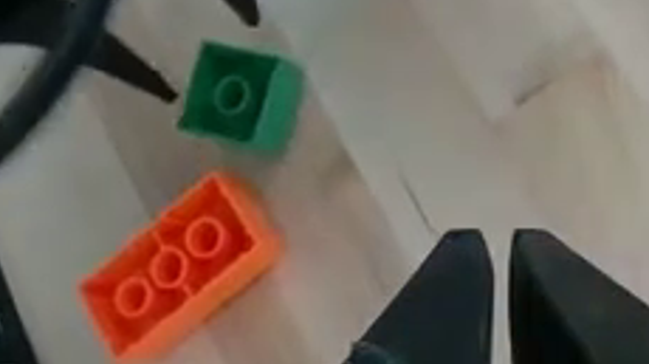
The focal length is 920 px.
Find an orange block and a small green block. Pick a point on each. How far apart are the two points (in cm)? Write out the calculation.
Orange block: pixel (190, 263), depth ≈ 30.2 cm
Small green block: pixel (241, 108), depth ≈ 30.7 cm
Gap across the image ≈ 5.3 cm
Depth gap = 30.7 - 30.2 = 0.5 cm
Distance = √(gap across the image² + depth gap²) = √(5.3² + 0.5²) = 5.3 cm
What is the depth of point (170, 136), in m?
0.339
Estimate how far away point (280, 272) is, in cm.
31.3
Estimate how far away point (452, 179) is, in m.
0.300
